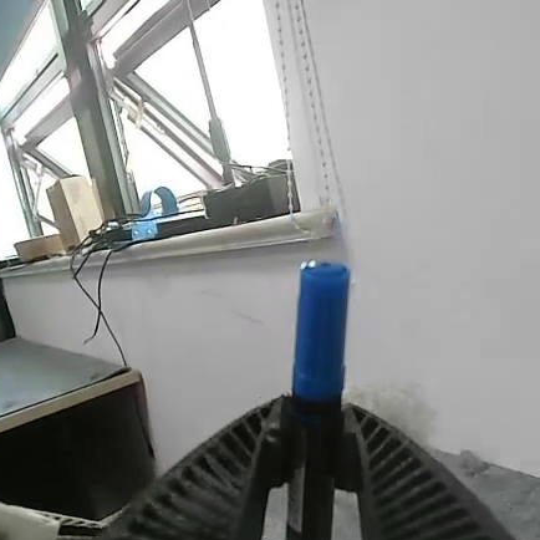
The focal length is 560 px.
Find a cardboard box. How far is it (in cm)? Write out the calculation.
Position in the image: (71, 209)
Edges: (54, 217), (99, 204)
Apparent span = √((99 - 54)² + (217 - 204)²) = 47 px
True span ≈ 12.7 cm
Depth = focal length · true span / apparent span = 560 · 12.7 / 47 = 151.3 cm
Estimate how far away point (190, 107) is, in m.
1.34
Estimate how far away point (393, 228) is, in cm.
60.0
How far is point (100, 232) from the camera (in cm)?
117.1
